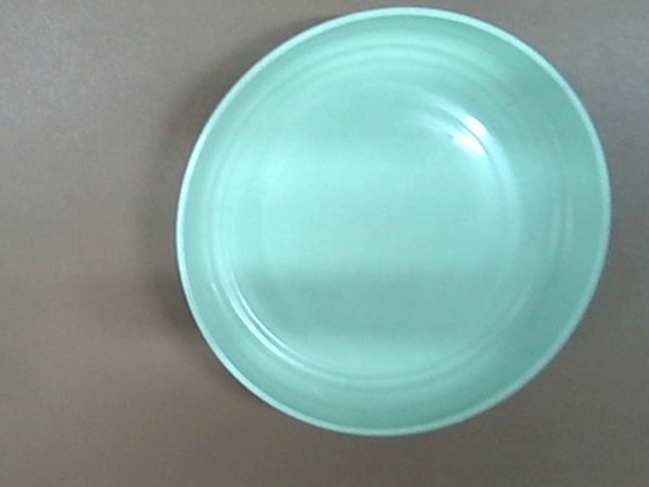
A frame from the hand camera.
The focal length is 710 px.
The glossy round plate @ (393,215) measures 7.8 inches across.
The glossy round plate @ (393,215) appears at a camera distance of 13.6 inches.
